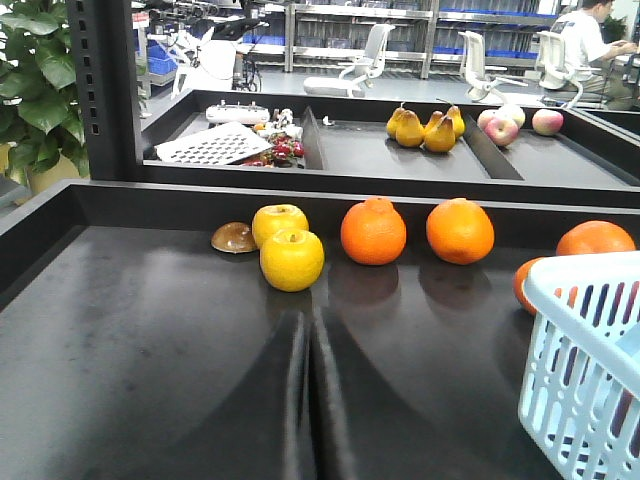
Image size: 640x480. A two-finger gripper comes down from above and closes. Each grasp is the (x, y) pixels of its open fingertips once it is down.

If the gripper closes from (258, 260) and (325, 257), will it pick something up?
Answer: Yes

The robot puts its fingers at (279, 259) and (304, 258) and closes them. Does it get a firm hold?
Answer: No

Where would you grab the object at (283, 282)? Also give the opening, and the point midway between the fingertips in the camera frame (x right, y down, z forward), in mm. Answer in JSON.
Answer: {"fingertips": [[257, 258], [325, 262]], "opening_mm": 90, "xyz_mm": [-21, 50, 648]}

